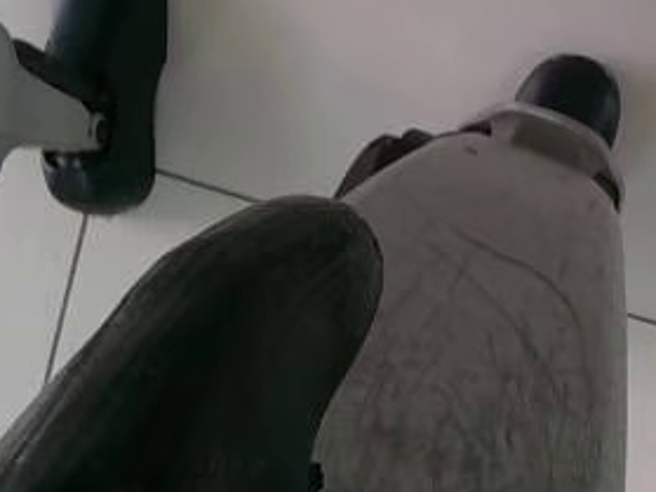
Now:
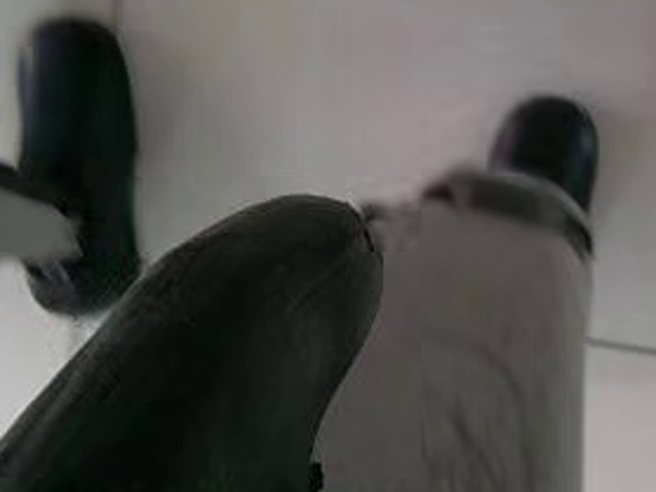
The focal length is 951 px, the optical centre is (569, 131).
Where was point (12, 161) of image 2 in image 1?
[45, 48]
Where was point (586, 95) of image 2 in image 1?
[614, 60]
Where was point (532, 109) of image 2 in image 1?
[560, 66]
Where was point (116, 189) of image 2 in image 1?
[141, 92]
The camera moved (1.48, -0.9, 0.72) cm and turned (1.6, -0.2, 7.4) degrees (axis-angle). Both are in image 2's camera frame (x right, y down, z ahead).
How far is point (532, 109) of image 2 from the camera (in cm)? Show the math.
Match in image 1: (560, 66)
Lens distortion: small
Without the rotation = (560, 66) rotated by (-1.6, 0.2, -7.4) degrees = (557, 94)
Parallax in x = 557 - 532 = 25 px
Pixels from centre = 557 - 569 = -12 px
Depth = (focal length * move right - pixels from centre * move ahead) / parallax = (951 * 1.48 - (-12) * 0.72) / 25 = (1407.48 - (-8.64)) / 25 = 1416.12 / 25 = 56.6 cm
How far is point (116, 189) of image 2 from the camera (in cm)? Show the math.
Match in image 1: (141, 92)
Lens distortion: small
Without the rotation = (141, 92) rotated by (-1.6, 0.2, -7.4) degrees = (145, 174)
Parallax in x = 145 - 116 = 29 px
Pixels from centre = 145 - 569 = -424 px
Depth = (focal length * move right - pixels from centre * move ahead) / parallax = (951 * 1.48 - (-424) * 0.72) / 29 = (1407.48 - (-305.28)) / 29 = 1712.76 / 29 = 59.1 cm
